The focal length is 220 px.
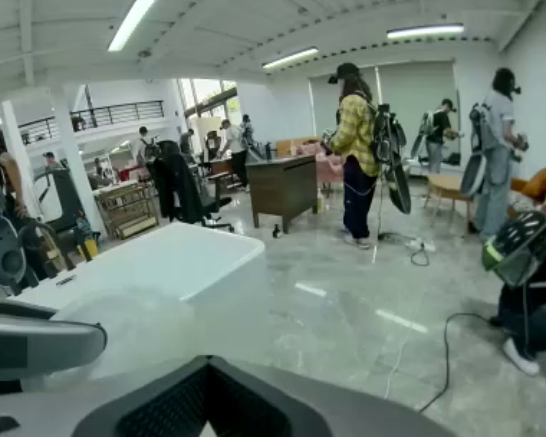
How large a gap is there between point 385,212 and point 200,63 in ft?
14.875

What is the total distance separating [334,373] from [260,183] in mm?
1874

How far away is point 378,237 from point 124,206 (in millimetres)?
3388

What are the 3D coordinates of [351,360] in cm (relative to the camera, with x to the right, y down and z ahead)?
(39.9, 63.0, 90.1)

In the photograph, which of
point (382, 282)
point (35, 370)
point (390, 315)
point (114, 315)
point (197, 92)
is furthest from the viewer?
point (197, 92)

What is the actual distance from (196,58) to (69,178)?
3.378 m

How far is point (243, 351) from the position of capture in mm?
795

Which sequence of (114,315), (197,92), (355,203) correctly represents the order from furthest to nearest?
(197,92)
(355,203)
(114,315)

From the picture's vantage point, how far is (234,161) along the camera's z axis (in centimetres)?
464.2

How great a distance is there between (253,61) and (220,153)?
209.4 centimetres

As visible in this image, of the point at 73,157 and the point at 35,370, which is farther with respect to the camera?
the point at 73,157

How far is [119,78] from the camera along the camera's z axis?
2.879 metres

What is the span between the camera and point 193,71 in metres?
4.059

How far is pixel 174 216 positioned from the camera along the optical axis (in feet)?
6.873

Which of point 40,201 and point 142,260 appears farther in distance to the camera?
point 40,201

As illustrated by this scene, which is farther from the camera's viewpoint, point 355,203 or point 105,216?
point 105,216

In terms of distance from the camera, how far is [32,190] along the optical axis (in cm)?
217.6

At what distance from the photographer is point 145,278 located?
69.2 centimetres

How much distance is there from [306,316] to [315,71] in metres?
5.862

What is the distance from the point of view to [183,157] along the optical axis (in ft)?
5.786

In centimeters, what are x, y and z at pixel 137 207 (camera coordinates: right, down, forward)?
(-216.2, -23.8, 307.1)

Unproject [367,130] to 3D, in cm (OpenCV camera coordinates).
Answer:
(71.4, -65.6, 163.0)

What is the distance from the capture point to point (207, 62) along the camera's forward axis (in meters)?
4.177
